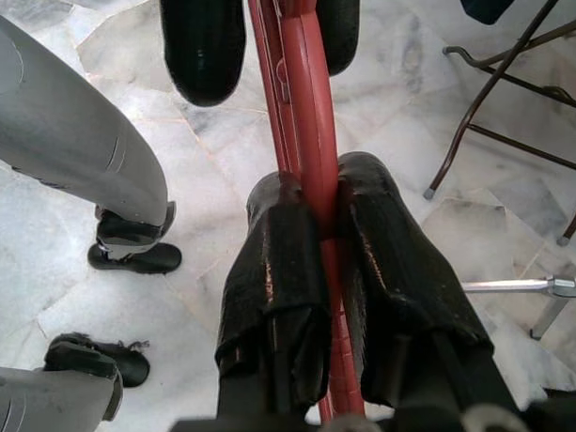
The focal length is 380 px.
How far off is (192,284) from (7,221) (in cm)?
38.9

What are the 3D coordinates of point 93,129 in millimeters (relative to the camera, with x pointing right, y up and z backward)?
(-143, 64, -272)

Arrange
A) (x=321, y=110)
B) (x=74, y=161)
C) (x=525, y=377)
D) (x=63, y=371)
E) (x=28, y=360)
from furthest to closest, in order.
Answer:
(x=525, y=377)
(x=28, y=360)
(x=63, y=371)
(x=74, y=161)
(x=321, y=110)

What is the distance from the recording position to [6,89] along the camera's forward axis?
21.5 cm

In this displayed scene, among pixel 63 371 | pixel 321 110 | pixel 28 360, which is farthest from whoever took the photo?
pixel 28 360

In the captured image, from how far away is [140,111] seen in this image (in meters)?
0.889

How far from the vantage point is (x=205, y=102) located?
0.302ft

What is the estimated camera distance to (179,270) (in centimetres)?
77.9

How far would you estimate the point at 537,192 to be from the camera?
3.644 feet

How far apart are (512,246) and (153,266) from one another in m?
0.927

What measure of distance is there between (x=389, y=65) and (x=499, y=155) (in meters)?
0.445

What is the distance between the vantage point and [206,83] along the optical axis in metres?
0.087

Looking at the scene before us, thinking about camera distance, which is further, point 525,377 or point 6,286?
point 525,377

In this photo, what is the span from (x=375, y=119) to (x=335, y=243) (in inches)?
42.56

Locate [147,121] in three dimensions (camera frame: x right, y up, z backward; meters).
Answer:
(-0.336, 0.226, -0.884)

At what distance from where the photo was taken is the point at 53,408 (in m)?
0.319

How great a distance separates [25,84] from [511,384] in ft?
3.526

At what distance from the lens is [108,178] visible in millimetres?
306

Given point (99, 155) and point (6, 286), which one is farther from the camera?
point (6, 286)

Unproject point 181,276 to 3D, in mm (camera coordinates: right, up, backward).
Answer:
(-220, -125, -776)

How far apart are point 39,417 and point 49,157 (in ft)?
0.702

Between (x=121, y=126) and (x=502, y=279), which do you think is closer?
(x=121, y=126)

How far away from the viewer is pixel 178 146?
2.886ft
